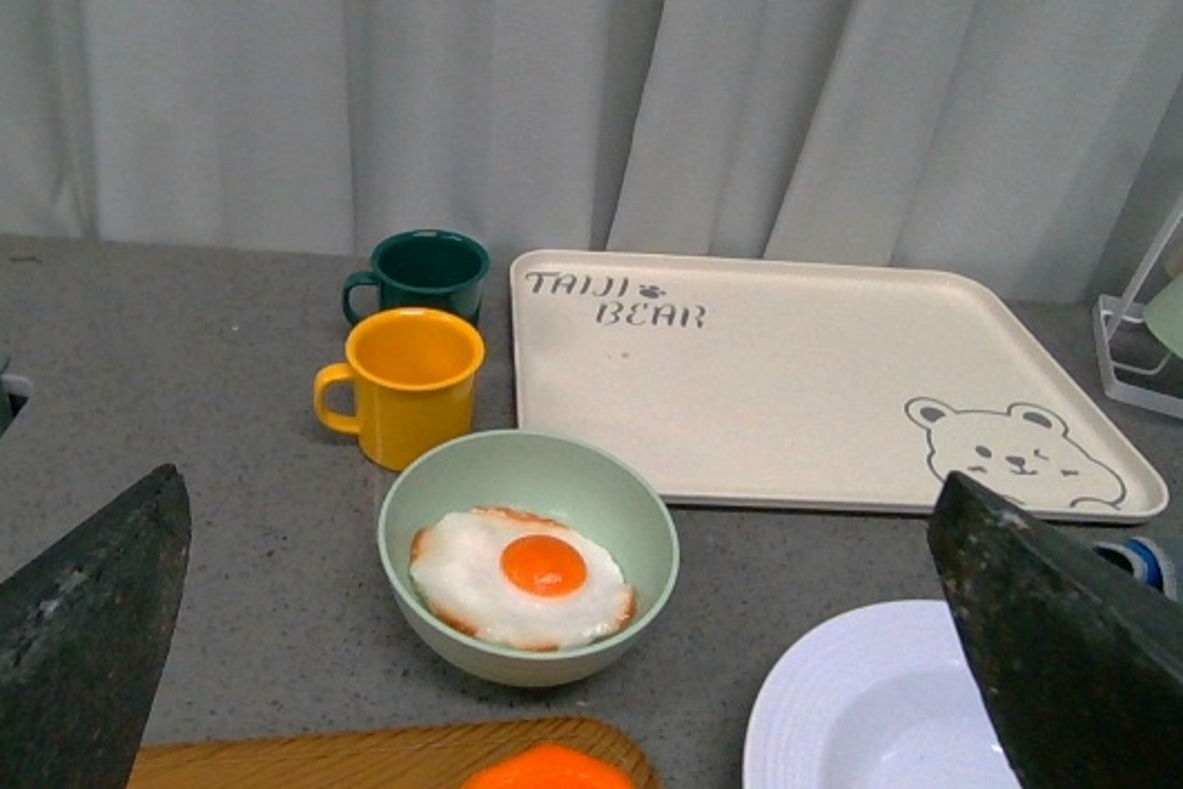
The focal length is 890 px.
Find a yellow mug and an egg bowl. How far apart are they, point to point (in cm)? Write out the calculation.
Yellow mug: pixel (411, 366), depth ≈ 52.8 cm
Egg bowl: pixel (569, 480), depth ≈ 45.7 cm
Gap in the image plane ≈ 10.2 cm
Depth gap = 52.8 − 45.7 = 7.1 cm
Total distance = √(gap in the image plane² + depth gap²) = √(10.2² + 7.1²) = 12.4 cm
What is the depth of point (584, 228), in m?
0.705
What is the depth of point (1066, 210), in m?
0.676
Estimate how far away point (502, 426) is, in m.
0.553
